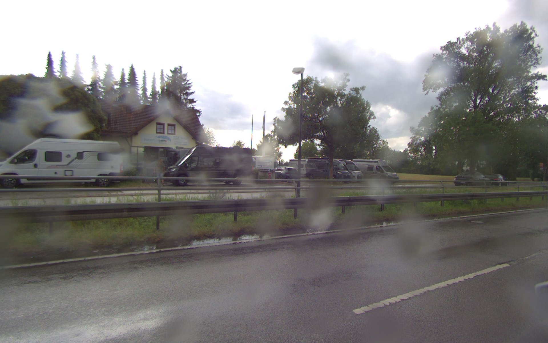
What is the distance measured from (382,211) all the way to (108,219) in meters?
8.57

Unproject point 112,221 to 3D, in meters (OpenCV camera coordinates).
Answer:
(-4.15, 1.16, 7.15)

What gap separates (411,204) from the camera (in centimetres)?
1149

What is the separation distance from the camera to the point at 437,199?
1335 centimetres

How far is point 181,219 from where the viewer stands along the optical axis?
304 inches

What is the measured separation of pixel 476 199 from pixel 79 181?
831 inches

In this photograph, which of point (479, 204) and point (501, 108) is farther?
point (501, 108)

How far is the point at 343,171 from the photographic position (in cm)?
2934

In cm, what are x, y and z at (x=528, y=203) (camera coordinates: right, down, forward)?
(1378, 157, 1532)

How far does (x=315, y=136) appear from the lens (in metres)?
25.5

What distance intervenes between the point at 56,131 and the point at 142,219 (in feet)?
49.2

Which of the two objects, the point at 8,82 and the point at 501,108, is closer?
the point at 8,82

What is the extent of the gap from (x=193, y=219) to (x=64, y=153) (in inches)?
492

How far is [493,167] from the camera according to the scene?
187 feet

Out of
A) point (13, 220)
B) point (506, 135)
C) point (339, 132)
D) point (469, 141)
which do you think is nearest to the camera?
point (13, 220)

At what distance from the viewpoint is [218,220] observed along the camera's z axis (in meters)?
7.47

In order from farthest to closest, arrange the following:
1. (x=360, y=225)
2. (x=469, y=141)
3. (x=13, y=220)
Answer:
(x=469, y=141) → (x=360, y=225) → (x=13, y=220)

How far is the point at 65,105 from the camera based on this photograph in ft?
58.7

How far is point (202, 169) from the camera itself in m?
19.7

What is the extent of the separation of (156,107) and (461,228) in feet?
112

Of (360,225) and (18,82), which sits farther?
(18,82)

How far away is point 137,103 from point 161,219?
30.2 meters

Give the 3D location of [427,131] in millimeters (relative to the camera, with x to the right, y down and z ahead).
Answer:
(23723, -6378, 44165)
